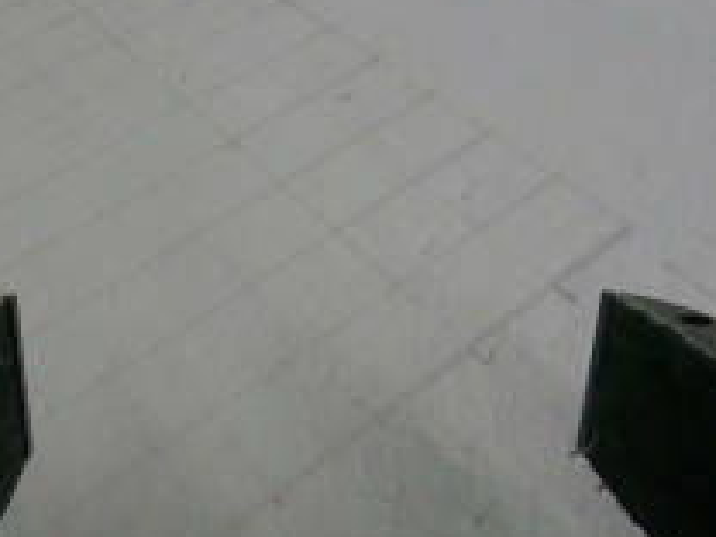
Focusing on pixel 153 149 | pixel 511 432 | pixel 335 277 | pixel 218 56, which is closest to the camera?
pixel 511 432

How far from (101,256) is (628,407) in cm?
11.1

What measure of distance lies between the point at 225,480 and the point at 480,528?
0.143 feet

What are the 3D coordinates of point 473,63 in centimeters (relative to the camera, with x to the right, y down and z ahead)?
(2.9, -5.3, 20.6)

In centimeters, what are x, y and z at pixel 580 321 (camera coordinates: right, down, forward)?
(4.2, 1.1, 15.4)

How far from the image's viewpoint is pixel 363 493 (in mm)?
130

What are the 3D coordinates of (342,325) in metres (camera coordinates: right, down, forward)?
(-0.004, 0.011, 0.152)

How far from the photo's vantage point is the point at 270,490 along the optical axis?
12.9 cm

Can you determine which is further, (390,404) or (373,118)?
(373,118)

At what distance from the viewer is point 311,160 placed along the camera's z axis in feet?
0.596

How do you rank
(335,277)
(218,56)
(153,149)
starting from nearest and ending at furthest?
(335,277) → (153,149) → (218,56)

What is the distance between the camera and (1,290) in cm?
15.4

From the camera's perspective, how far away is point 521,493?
0.131m

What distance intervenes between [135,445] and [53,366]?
2.6 centimetres

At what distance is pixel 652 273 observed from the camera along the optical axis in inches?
6.42

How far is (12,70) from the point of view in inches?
7.99

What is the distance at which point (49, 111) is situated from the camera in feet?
0.629

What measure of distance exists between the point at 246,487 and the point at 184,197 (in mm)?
74

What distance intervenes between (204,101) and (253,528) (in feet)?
0.378

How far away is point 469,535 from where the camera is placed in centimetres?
12.6

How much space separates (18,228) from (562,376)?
0.398 ft

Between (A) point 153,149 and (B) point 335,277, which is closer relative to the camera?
(B) point 335,277
